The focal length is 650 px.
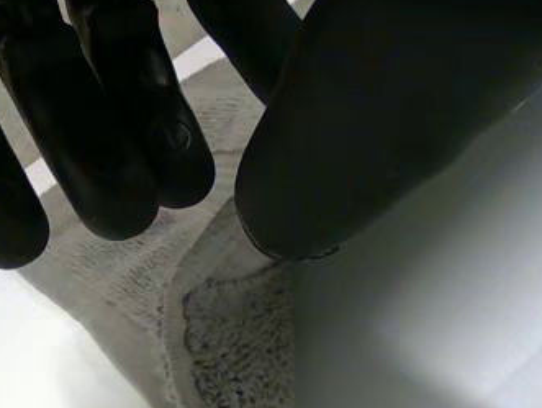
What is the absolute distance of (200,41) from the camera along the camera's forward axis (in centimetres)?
66.2

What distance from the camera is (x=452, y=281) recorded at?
191 mm

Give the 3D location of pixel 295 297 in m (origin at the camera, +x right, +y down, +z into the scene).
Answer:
(0.008, 0.032, 0.218)

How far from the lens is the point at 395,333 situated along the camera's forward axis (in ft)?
0.603

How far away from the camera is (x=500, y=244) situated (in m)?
0.194

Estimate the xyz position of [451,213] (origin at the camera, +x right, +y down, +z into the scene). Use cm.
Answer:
(5.8, 0.4, 21.7)

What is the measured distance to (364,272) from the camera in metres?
0.213

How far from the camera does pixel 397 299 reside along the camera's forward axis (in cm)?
19.6

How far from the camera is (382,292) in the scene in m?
0.201

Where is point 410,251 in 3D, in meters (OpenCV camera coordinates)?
(0.044, 0.015, 0.211)

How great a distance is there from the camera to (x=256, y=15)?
0.499ft

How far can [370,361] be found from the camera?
18.0 centimetres
